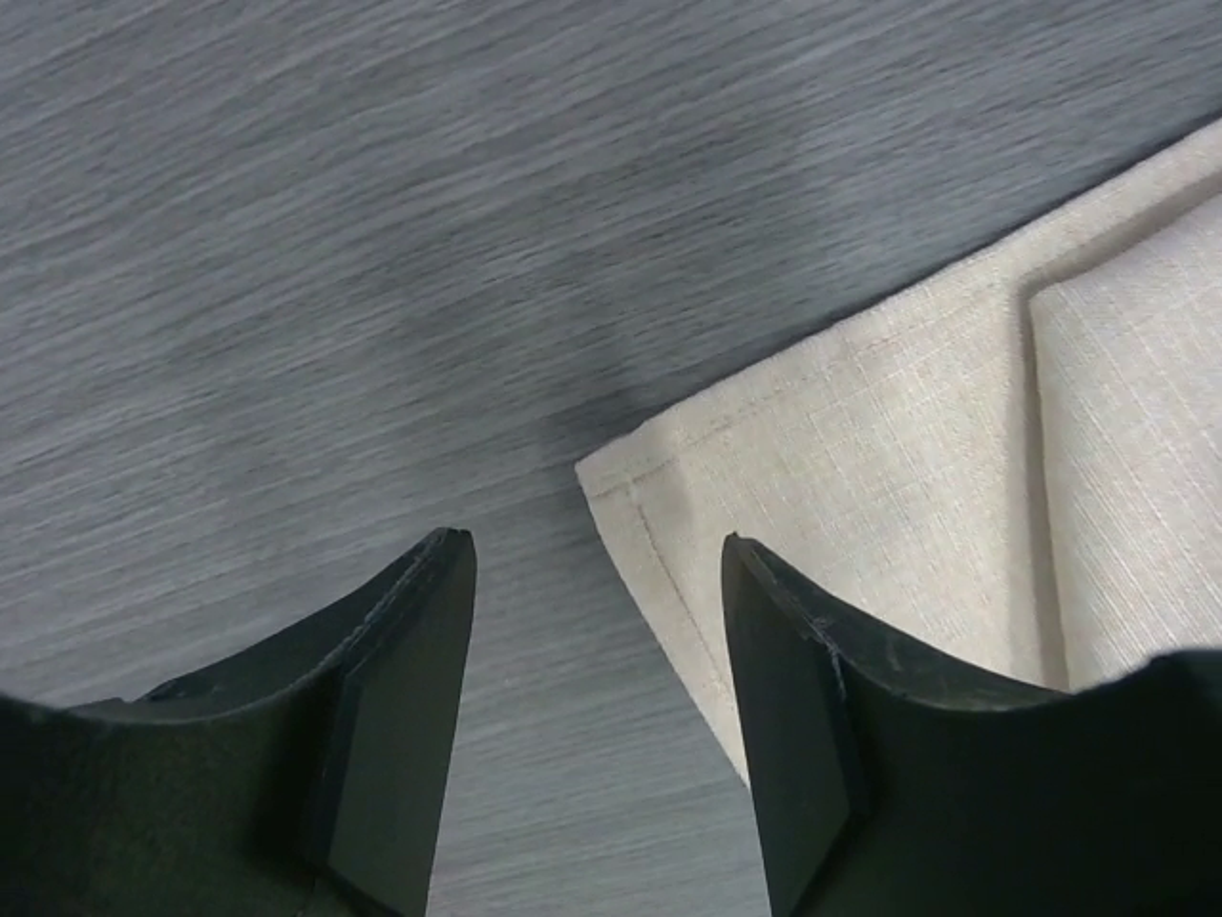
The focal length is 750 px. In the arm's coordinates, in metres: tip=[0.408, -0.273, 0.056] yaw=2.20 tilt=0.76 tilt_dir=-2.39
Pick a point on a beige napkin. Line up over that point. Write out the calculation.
Beige napkin: at (875, 449)
Spot straight below the gripper: (614, 518)
Error right in the picture ≈ 0.061 m
Error up in the picture ≈ 0.017 m
Picture right, in the arm's axes = (cos(yaw), sin(yaw)) = (cos(2.20), sin(2.20)) = (-0.589, 0.808)
Picture up, in the arm's axes = (-sin(yaw), cos(yaw)) = (-0.808, -0.589)
Move = error right * picture right + error up * picture up = 0.061 * (-0.589, 0.808) + 0.017 * (-0.808, -0.589) = (-0.050, 0.039) m
Target = tip + move = (0.408, -0.273) + (-0.050, 0.039) = (0.358, -0.234) m
Distance to move = sqrt((-0.050)^2 + 0.039^2) = 0.063 m
Already lined up (within 0.02 m)? 0.063 >= 0.02, so no
